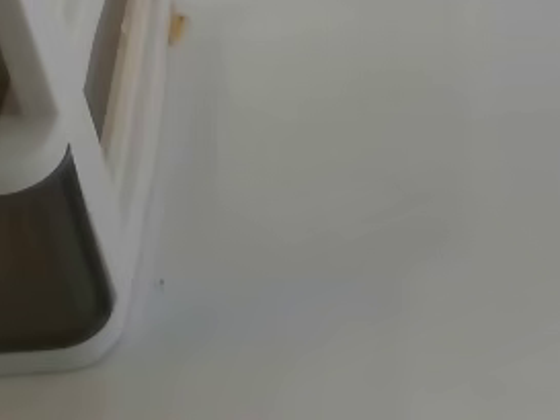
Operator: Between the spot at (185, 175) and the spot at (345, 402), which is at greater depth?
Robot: spot at (185, 175)
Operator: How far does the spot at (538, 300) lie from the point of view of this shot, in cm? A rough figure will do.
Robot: 47
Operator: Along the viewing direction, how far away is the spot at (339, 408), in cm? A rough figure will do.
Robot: 44
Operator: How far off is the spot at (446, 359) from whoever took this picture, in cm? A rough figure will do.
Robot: 45
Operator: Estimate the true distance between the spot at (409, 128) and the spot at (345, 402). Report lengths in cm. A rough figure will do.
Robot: 14
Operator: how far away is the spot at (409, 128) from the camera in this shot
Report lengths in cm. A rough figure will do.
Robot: 54
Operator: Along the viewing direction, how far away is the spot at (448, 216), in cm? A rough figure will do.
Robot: 50
